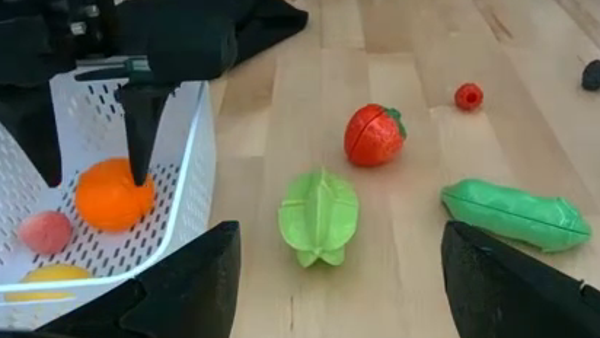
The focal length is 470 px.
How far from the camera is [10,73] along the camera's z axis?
0.741 feet

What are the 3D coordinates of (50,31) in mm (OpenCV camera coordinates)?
(-115, -63, 215)

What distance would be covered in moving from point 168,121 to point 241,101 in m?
0.092

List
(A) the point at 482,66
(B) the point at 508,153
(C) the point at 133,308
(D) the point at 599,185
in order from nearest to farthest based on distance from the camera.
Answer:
1. (C) the point at 133,308
2. (D) the point at 599,185
3. (B) the point at 508,153
4. (A) the point at 482,66

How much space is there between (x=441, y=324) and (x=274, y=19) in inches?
14.98

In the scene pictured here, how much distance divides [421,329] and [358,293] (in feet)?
0.134

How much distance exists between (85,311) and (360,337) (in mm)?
221

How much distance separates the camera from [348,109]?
42.2 centimetres

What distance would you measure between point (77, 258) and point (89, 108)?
0.119 meters

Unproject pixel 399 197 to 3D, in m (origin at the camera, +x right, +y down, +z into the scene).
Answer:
(0.072, 0.020, 0.339)

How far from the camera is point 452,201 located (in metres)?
0.311

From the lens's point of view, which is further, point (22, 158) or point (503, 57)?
point (503, 57)

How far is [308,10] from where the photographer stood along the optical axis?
0.581 meters

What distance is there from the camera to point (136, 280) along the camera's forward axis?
73mm

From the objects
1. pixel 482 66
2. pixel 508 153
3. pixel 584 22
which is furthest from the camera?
pixel 584 22

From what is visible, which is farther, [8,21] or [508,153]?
[508,153]

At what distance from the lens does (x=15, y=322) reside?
0.217m

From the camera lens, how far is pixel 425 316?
26.9 cm

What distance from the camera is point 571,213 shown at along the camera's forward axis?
284 millimetres

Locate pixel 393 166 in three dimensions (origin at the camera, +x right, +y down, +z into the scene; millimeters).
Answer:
(72, -2, 364)

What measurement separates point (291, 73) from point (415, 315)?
0.282m

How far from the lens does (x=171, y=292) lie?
0.228 feet

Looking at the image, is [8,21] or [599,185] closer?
[8,21]
